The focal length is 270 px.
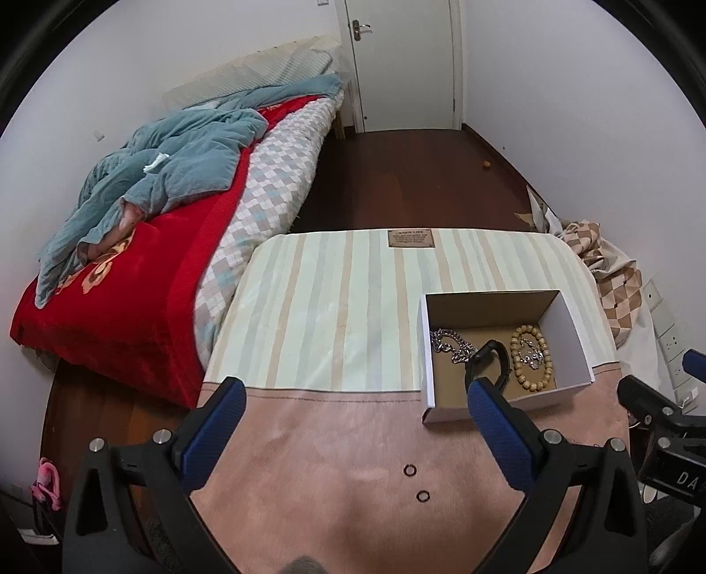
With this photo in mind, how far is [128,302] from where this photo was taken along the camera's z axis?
1.192 feet

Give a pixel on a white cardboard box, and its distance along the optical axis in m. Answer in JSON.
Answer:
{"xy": [574, 340], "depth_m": 0.227}

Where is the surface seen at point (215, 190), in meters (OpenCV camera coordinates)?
(-0.331, -0.259, 0.541)

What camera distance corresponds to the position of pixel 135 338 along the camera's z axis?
0.37 m

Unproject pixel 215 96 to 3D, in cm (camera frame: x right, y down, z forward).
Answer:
(-114.6, -166.7, 153.1)

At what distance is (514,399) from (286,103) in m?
1.65

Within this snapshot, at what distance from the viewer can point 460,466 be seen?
22.8cm

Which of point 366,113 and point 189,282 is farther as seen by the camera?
point 366,113

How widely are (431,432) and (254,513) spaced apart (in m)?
0.22

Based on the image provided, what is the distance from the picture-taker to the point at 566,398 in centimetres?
22.7

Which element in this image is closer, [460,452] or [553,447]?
[553,447]

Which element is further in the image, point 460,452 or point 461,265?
point 461,265

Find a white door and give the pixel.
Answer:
(406,62)

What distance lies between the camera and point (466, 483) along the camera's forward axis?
0.706ft

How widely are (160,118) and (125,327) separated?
8.090 feet

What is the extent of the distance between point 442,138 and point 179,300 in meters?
2.20

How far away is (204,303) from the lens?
1.212 ft

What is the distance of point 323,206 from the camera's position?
4.399ft

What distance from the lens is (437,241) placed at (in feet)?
1.41

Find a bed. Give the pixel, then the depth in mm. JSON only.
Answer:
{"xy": [133, 274], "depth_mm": 391}
